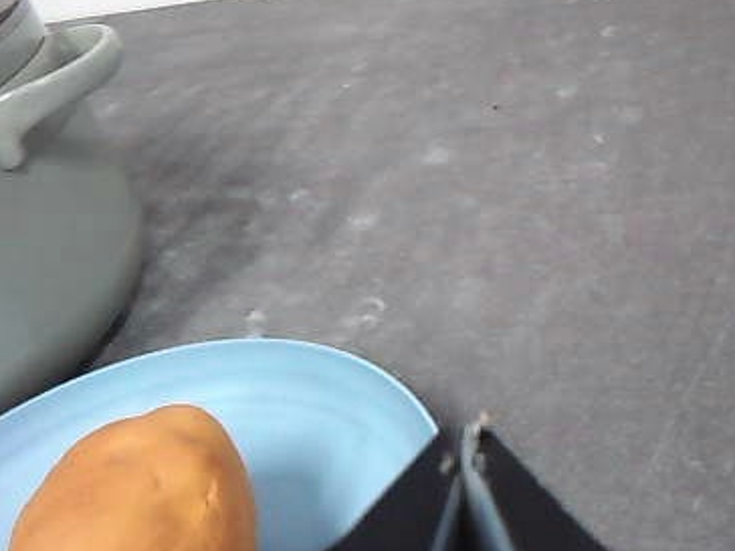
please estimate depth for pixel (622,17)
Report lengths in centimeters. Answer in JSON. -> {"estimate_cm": 56.2}
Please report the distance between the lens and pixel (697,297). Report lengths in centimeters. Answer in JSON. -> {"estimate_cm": 32.5}
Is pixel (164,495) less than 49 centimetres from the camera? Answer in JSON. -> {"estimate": true}
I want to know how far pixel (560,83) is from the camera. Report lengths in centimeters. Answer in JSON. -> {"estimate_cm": 50.7}
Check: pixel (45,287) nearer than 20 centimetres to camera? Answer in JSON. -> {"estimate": false}
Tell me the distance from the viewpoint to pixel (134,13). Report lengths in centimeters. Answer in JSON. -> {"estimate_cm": 86.4}
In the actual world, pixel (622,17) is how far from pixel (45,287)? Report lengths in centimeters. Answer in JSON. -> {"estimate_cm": 38.7}
